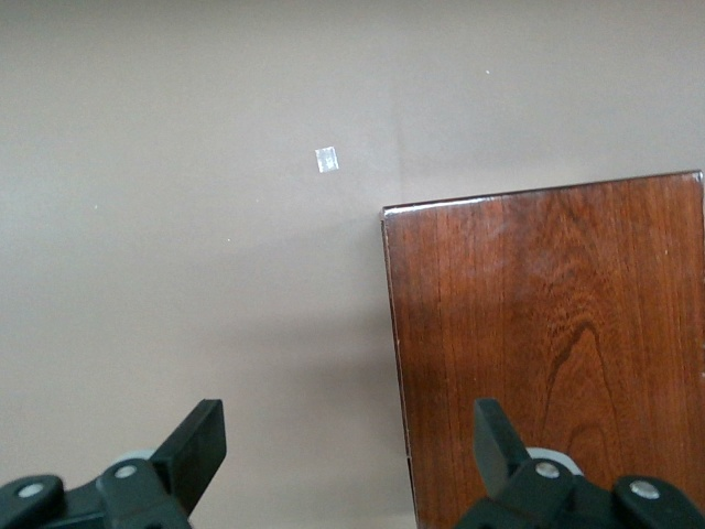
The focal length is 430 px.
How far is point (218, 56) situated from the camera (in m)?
0.544

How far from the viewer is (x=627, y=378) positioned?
35.6cm

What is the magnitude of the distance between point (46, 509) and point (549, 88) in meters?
0.610

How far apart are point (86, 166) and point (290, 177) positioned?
0.273 metres

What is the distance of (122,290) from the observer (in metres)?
0.578

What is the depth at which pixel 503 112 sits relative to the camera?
540mm

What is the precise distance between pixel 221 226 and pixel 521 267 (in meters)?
0.384

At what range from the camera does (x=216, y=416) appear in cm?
14.8

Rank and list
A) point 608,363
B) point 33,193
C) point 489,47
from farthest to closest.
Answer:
1. point 33,193
2. point 489,47
3. point 608,363

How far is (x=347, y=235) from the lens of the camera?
1.843 ft

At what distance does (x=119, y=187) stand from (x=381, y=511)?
22.48 inches

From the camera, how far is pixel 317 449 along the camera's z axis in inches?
23.23

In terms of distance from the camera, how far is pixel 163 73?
21.57 inches

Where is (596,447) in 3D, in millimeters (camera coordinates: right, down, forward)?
(206, 153, 362)

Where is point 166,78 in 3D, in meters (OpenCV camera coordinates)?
(-0.245, -0.247, 0.548)

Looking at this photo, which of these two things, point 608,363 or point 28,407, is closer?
point 608,363

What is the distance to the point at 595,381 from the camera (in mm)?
357

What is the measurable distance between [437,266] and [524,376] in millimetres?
119

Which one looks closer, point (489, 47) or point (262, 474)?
point (489, 47)

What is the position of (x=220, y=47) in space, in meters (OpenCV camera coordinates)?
(-0.173, -0.283, 0.543)

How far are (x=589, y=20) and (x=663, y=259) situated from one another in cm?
35.4

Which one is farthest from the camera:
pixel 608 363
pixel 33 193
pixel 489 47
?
pixel 33 193

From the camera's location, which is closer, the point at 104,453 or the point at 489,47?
the point at 489,47
